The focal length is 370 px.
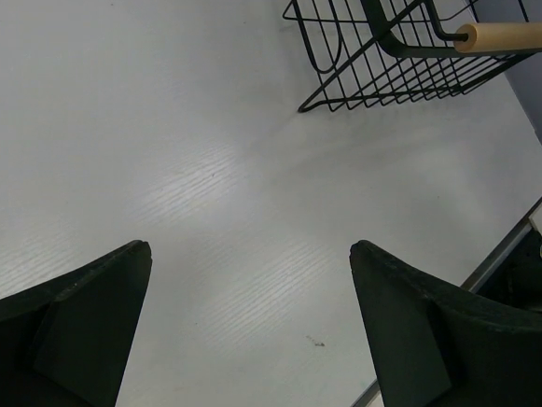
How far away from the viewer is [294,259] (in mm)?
369

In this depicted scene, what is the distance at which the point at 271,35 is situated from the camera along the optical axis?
413 mm

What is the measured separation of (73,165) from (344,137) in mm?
286

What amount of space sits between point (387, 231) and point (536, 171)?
340mm

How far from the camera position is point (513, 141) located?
576 millimetres

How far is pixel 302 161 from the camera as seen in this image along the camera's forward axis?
1.302 feet

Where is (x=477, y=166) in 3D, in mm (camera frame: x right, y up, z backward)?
(295, 53, -524)

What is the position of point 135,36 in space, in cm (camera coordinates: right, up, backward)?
(-12.9, 15.9, -34.4)

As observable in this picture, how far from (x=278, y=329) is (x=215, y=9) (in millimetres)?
337

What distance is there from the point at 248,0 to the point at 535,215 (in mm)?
511

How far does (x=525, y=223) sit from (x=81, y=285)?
0.625 metres

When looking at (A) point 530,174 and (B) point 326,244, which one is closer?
(B) point 326,244

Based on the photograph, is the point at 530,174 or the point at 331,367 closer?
the point at 331,367

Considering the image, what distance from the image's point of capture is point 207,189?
1.129ft

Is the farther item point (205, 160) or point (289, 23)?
point (289, 23)

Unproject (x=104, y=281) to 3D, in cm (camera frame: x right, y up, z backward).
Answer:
(-4.9, -2.3, -10.7)

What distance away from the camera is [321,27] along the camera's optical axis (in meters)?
0.447

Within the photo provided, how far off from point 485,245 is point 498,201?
0.256 ft

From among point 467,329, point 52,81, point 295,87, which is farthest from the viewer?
point 295,87

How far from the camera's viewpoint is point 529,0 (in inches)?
22.93

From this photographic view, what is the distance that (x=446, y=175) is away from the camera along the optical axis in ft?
1.616

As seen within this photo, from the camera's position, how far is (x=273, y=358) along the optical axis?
0.340 meters

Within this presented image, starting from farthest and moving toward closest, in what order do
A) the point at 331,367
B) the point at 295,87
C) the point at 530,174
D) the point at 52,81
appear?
the point at 530,174 > the point at 295,87 > the point at 331,367 > the point at 52,81
